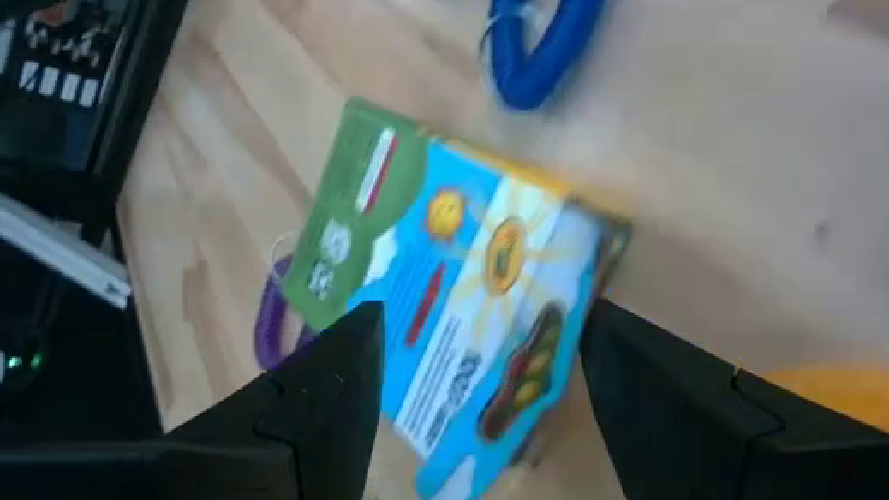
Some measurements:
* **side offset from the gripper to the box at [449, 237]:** 0.008 m to the left
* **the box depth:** 0.138 m
